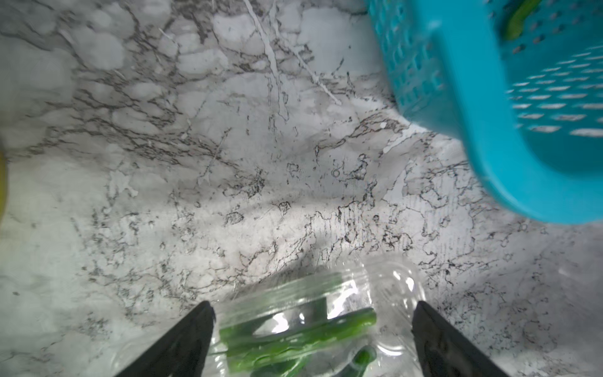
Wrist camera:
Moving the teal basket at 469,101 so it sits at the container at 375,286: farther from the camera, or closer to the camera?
Farther.
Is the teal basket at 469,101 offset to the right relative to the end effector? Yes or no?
Yes.
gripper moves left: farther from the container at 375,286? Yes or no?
Yes.
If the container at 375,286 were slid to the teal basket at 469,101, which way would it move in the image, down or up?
Up.
